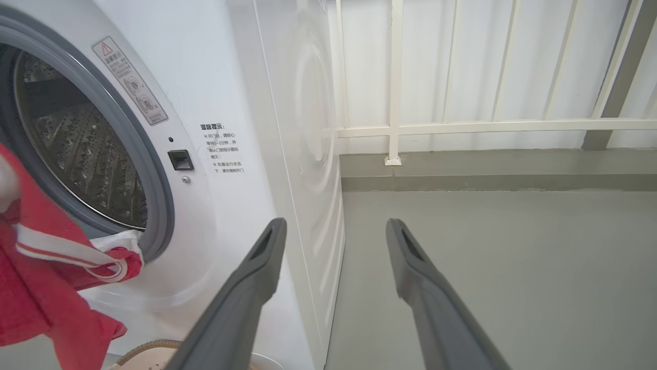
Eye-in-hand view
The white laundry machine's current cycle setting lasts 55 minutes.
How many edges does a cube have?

Twelve edges

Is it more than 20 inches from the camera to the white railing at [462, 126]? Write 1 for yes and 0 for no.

1

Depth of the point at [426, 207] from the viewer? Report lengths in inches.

34.8 inches

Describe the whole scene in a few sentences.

A white front-loading laundry machine with a round, open drum stands on the left, with a red garment with white stripes in front of it. To the right is a bare grey floor leading to a low ledge with a cream-white railing and pale panels behind it. Two dark gripper fingers reach in from the bottom of the view.

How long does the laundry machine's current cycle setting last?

The current cycle setting lasts 55 minutes.

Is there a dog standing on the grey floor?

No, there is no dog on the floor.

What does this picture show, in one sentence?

It shows a robot gripper near a white front-loading laundry machine and a red garment, with a grey floor and a pale railing to the right.

